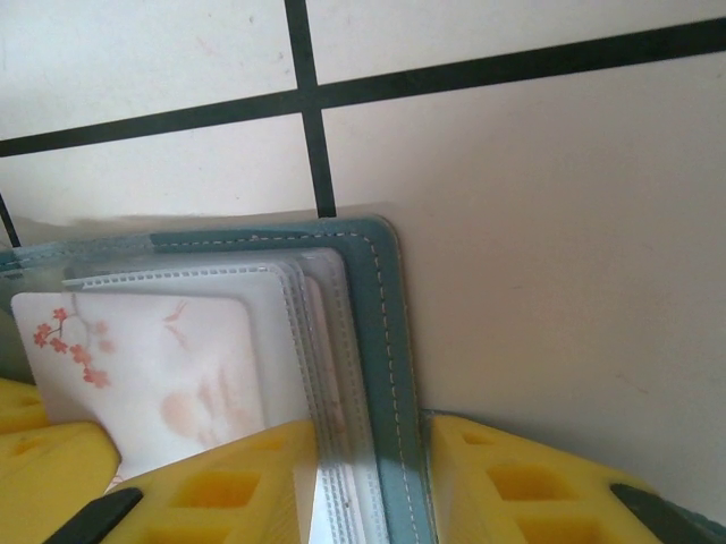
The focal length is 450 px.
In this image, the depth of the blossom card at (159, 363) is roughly 0.097 metres.
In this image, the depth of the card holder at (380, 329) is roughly 0.085 metres.
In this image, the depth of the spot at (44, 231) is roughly 0.119 metres.
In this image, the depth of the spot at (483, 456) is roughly 0.071 metres.
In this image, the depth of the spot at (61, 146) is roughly 0.105 metres.
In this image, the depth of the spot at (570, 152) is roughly 0.067 metres.
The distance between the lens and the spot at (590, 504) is 0.057 metres.
